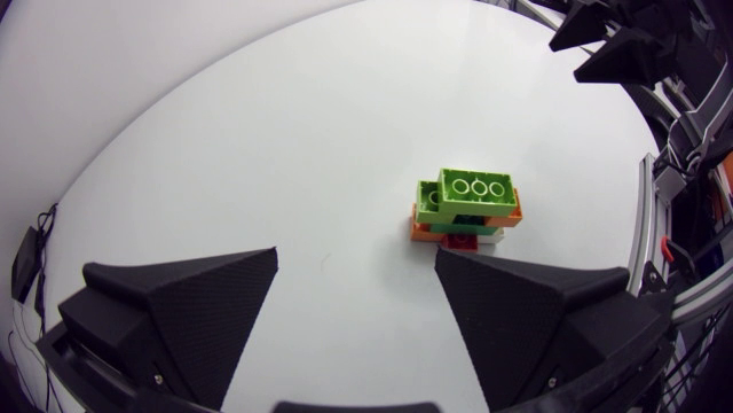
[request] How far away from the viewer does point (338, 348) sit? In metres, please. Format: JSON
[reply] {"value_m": 0.20}
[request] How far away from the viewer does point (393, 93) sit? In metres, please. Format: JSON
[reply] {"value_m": 0.38}
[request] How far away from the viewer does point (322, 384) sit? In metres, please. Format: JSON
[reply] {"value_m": 0.18}
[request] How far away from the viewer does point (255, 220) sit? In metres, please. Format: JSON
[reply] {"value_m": 0.28}
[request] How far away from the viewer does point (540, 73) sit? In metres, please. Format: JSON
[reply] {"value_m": 0.42}
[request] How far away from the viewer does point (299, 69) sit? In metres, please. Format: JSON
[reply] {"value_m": 0.44}
